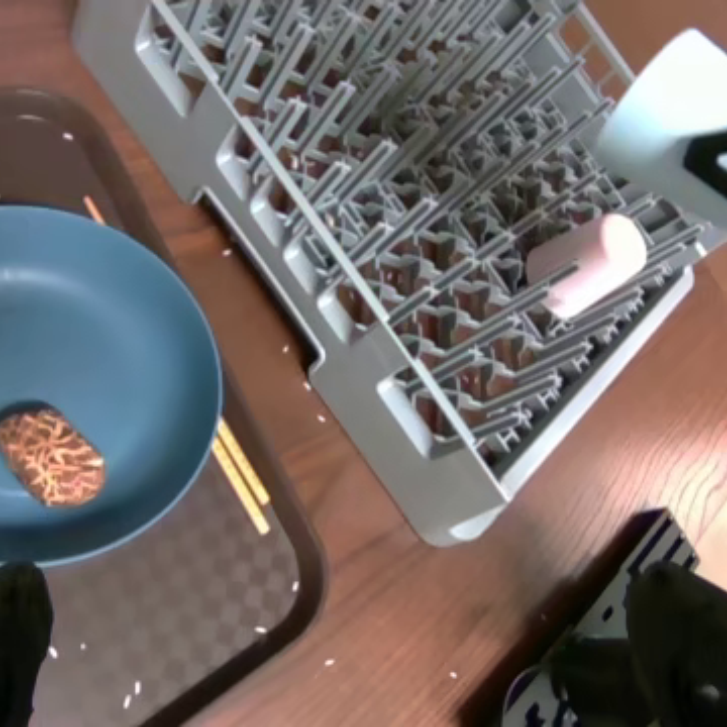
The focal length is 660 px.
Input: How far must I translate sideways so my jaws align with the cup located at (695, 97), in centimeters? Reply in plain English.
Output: It's 17.1cm to the right.
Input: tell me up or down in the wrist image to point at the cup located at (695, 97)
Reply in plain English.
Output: Up, in the camera frame.
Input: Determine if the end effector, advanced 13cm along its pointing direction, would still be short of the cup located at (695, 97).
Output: yes
